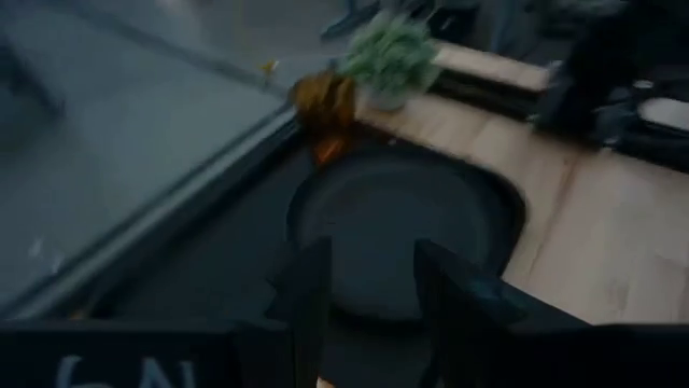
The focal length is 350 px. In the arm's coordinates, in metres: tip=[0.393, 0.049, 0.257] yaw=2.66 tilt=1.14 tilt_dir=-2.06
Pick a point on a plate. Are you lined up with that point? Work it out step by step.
Plate: at (404, 220)
Spot straight below the gripper: below the picture
Error right in the picture ≈ 0.063 m
Error up in the picture ≈ 0.231 m
Picture right, in the arm's axes = (cos(yaw), sin(yaw)) = (cos(2.66), sin(2.66)) = (-0.886, 0.463)
Picture up, in the arm's axes = (-sin(yaw), cos(yaw)) = (-0.463, -0.886)
Move = error right · picture right + error up · picture up = 0.063 · (-0.886, 0.463) + 0.231 · (-0.463, -0.886) = (-0.163, -0.175) m
New position = tip + move = (0.393, 0.049) + (-0.163, -0.175) = (0.230, -0.126) m
Distance to move = √((-0.163)² + (-0.175)²) = 0.239 m
Lined up (within 0.02 m)? 0.239 ≥ 0.02, so no
